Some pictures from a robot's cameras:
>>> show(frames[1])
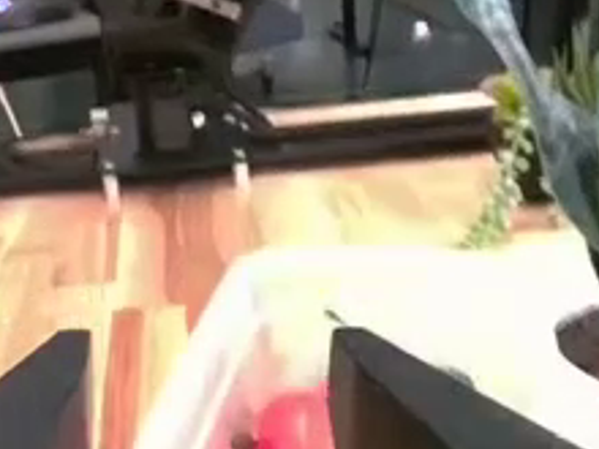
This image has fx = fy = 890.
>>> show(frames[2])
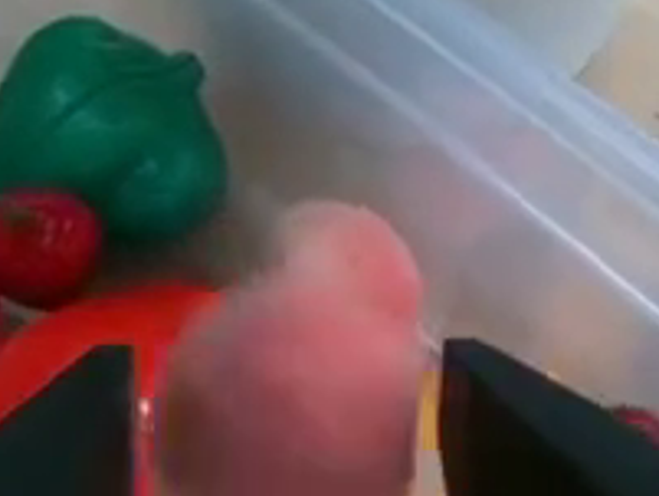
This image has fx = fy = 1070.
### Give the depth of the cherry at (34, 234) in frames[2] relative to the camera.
18.1 centimeters

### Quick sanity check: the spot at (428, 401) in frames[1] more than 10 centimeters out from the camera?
No

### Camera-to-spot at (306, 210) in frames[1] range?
66.4 centimeters

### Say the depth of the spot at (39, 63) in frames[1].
108.3 centimeters

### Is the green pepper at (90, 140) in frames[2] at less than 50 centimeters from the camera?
Yes

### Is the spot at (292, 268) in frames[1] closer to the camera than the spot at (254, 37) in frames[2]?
No

